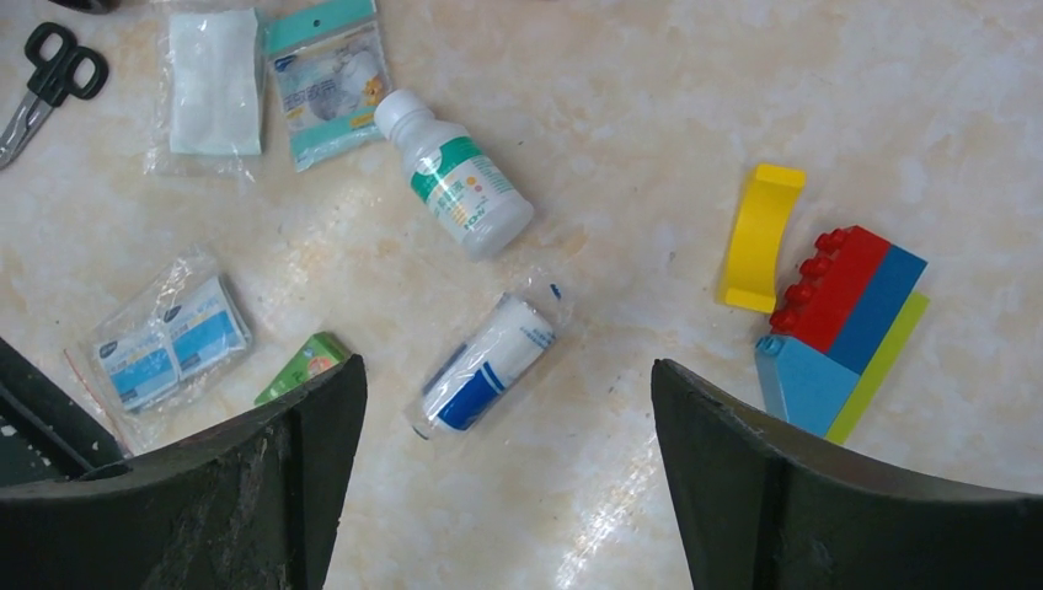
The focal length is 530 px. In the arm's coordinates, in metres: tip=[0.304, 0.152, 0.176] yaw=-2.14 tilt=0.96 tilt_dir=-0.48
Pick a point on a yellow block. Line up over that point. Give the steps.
Yellow block: pixel (773, 184)
Spot straight below the gripper: (547, 357)
Offset right in the image ≈ 0.119 m
Offset up in the image ≈ 0.090 m
Image right, in the arm's axes = (cos(yaw), sin(yaw)) = (cos(-2.14), sin(-2.14)) = (-0.539, -0.842)
Image up, in the arm's axes = (-sin(yaw), cos(yaw)) = (0.842, -0.539)
Move = offset right × image right + offset up × image up = 0.119 × (-0.539, -0.842) + 0.090 × (0.842, -0.539) = (0.012, -0.149) m
Target = tip + move = (0.304, 0.152) + (0.012, -0.149) = (0.316, 0.003) m
Length of the move = √(0.012² + (-0.149)²) = 0.149 m
Lined up before the move (within 0.02 m)? 0.149 ≥ 0.02, so no
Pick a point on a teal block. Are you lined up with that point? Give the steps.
Teal block: pixel (809, 384)
Spot straight below the gripper: (547, 357)
Offset right in the image ≈ 0.131 m
Offset up in the image ≈ -0.012 m
Image right, in the arm's axes = (cos(yaw), sin(yaw)) = (cos(-2.14), sin(-2.14)) = (-0.539, -0.842)
Image up, in the arm's axes = (-sin(yaw), cos(yaw)) = (0.842, -0.539)
Move = offset right × image right + offset up × image up = 0.131 × (-0.539, -0.842) + (-0.012) × (0.842, -0.539) = (-0.081, -0.104) m
Target = tip + move = (0.304, 0.152) + (-0.081, -0.104) = (0.223, 0.048) m
Length of the move = √((-0.081)² + (-0.104)²) = 0.132 m
Lined up (within 0.02 m)? 0.132 ≥ 0.02, so no
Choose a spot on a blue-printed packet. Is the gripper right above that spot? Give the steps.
Blue-printed packet: pixel (324, 42)
Spot straight below the gripper: (547, 357)
Offset right in the image ≈ -0.140 m
Offset up in the image ≈ 0.197 m
Image right, in the arm's axes = (cos(yaw), sin(yaw)) = (cos(-2.14), sin(-2.14)) = (-0.539, -0.842)
Image up, in the arm's axes = (-sin(yaw), cos(yaw)) = (0.842, -0.539)
Move = offset right × image right + offset up × image up = -0.140 × (-0.539, -0.842) + 0.197 × (0.842, -0.539) = (0.241, 0.012) m
Target = tip + move = (0.304, 0.152) + (0.241, 0.012) = (0.545, 0.164) m
Length of the move = √(0.241² + 0.012²) = 0.241 m
Lined up (within 0.02 m)? 0.241 ≥ 0.02, so no
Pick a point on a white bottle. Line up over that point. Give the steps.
White bottle: pixel (472, 199)
Spot straight below the gripper: (547, 357)
Offset right in the image ≈ -0.035 m
Offset up in the image ≈ 0.081 m
Image right, in the arm's axes = (cos(yaw), sin(yaw)) = (cos(-2.14), sin(-2.14)) = (-0.539, -0.842)
Image up, in the arm's axes = (-sin(yaw), cos(yaw)) = (0.842, -0.539)
Move = offset right × image right + offset up × image up = -0.035 × (-0.539, -0.842) + 0.081 × (0.842, -0.539) = (0.087, -0.014) m
Target = tip + move = (0.304, 0.152) + (0.087, -0.014) = (0.391, 0.138) m
Length of the move = √(0.087² + (-0.014)²) = 0.088 m
Lined up before the move (within 0.02 m)? 0.088 ≥ 0.02, so no
